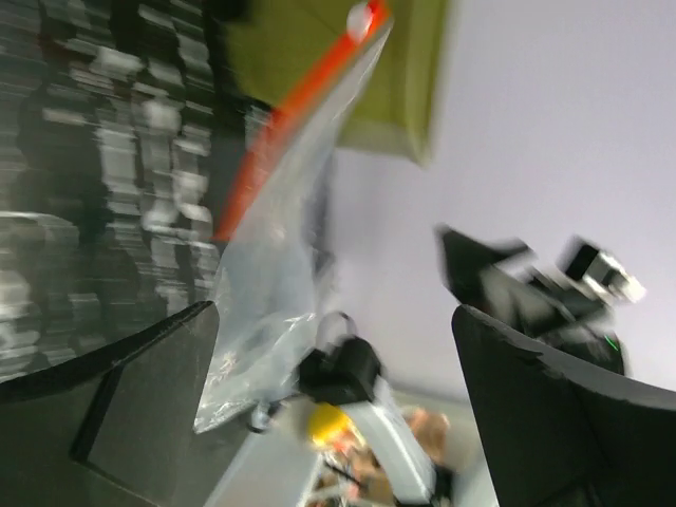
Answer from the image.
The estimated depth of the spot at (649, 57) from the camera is 59 centimetres.
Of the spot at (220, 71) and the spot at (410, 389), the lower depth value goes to the spot at (220, 71).
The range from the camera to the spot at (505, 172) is 70 centimetres.
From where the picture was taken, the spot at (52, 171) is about 22 centimetres away.
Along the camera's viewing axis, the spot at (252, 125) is 41 centimetres out.
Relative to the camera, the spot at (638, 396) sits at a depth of 7 centimetres.
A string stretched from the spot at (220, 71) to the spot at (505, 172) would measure 53 centimetres.
